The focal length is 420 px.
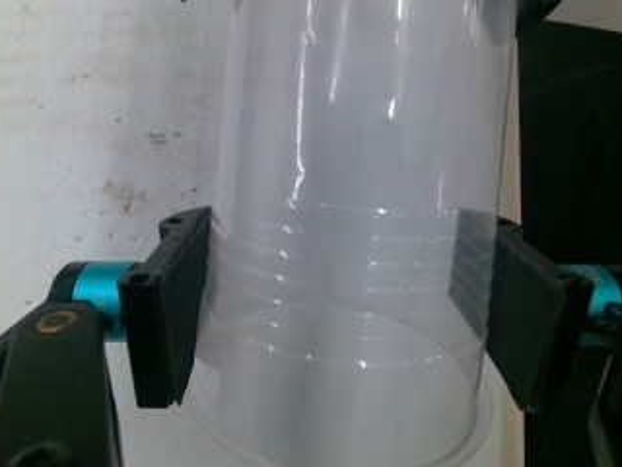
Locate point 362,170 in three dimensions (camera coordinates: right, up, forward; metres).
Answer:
(0.011, 0.013, 0.088)

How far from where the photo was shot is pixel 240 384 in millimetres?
93

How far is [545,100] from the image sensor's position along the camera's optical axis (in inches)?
12.79

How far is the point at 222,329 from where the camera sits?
0.095m

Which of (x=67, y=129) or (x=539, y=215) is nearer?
(x=67, y=129)

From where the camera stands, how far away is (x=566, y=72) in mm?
341

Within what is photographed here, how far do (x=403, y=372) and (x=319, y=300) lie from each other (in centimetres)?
2.3

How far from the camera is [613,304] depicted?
0.239ft

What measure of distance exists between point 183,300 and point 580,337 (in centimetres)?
7.5

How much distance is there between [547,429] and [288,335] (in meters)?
0.309

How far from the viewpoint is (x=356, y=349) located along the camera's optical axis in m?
0.087

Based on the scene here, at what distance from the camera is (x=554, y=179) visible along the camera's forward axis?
1.049 feet

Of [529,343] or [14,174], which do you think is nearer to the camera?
[529,343]

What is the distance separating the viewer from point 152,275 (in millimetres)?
74

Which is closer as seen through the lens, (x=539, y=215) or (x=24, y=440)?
(x=24, y=440)

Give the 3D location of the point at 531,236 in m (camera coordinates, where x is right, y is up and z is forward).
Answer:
(0.170, -0.002, 0.331)

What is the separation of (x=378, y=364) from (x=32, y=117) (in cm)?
20.1
